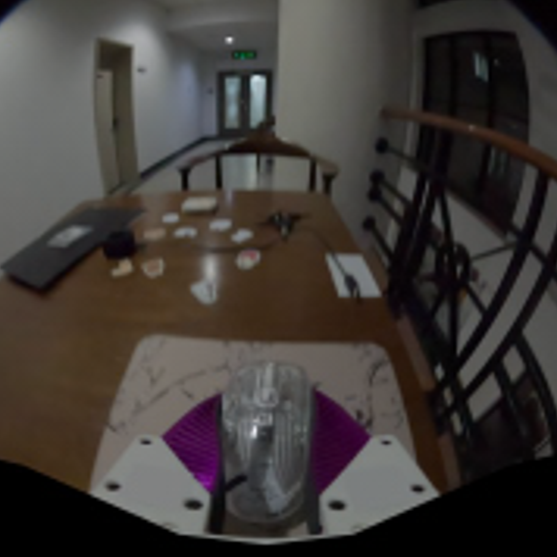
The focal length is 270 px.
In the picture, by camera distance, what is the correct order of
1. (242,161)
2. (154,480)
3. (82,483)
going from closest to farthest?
(154,480), (82,483), (242,161)

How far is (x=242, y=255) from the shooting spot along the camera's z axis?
0.413 metres

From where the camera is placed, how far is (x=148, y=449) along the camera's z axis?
92mm

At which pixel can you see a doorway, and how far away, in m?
[242,89], 5.599 m

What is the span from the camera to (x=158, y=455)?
0.090 m

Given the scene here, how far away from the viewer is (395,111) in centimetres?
104.1

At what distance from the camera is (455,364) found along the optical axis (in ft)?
2.185

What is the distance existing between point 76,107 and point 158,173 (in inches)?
90.37

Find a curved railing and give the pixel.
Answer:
(495, 245)

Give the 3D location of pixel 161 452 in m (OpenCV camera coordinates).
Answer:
(-0.050, 0.074, 0.093)

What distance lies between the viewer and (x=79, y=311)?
0.290 metres

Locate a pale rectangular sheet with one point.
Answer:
(154, 380)

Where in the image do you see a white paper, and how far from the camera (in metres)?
(348, 267), 0.402 metres

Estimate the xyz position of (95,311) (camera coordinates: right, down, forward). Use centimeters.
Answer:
(-23.5, 3.9, 29.4)

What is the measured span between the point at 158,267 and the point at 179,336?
0.488ft

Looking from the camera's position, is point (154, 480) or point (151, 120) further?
point (151, 120)

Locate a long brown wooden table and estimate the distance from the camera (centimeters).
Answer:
[104, 317], 28.7 centimeters

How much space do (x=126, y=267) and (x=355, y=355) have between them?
344mm

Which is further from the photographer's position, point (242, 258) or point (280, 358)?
point (242, 258)

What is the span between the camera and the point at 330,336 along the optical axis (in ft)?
0.941

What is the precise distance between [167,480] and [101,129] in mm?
3802

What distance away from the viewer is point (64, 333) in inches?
10.07
